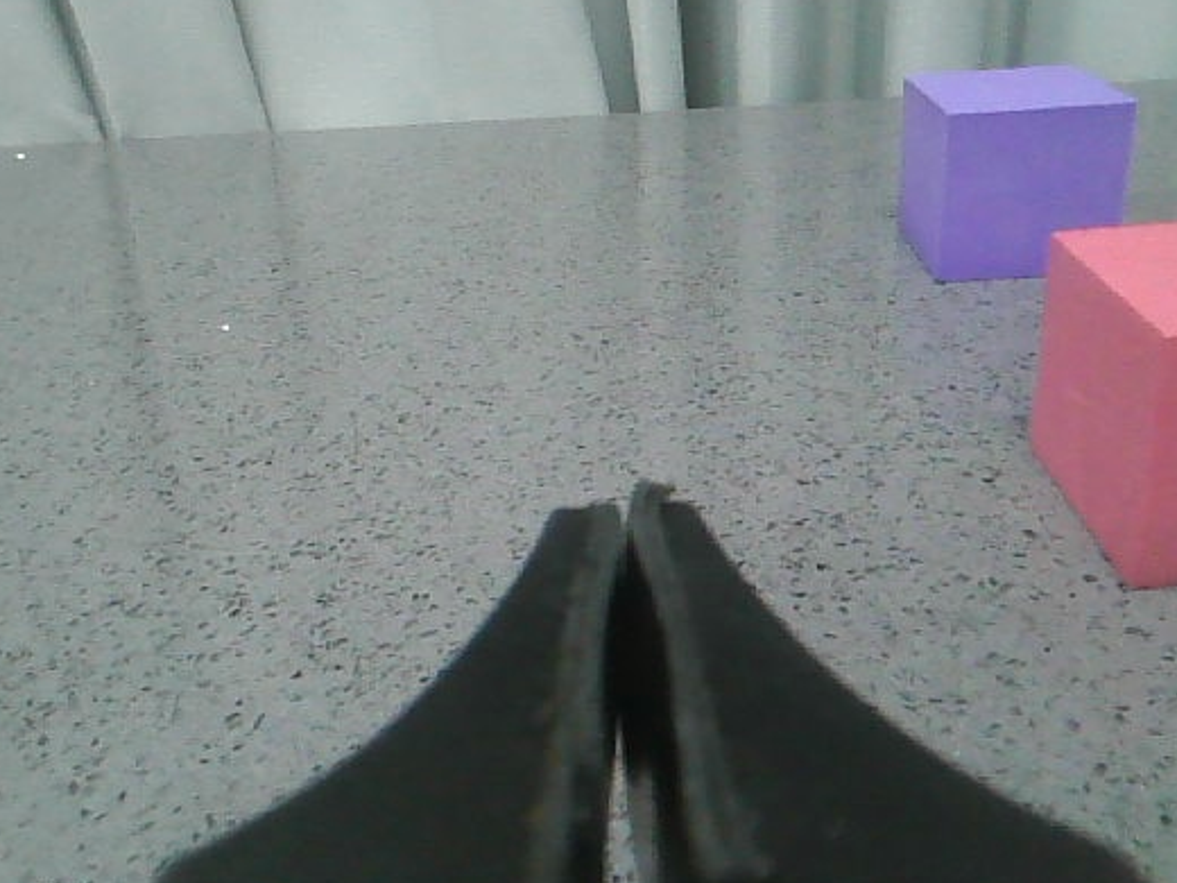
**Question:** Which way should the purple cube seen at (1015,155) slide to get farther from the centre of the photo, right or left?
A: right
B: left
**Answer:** A: right

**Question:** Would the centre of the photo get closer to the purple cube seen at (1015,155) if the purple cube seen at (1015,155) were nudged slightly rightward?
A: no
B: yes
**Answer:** A: no

